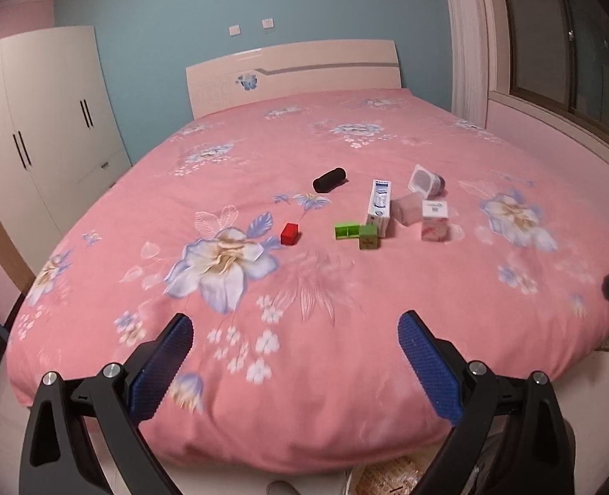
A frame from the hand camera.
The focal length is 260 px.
### What depth would a depth sensor at the camera report for the black roll at (328, 180)? Use millimetres.
551

### Which lies at a shorter distance from the camera: the point at (192, 428) or the crumpled pink wrapper at (406, 210)?
point at (192, 428)

### What's the range from the camera to the red block at (289, 233)? Use millimetres.
429

### Identify whichever of the tipped yogurt cup at (426, 182) and the headboard at (294, 70) lies farther from the camera.
headboard

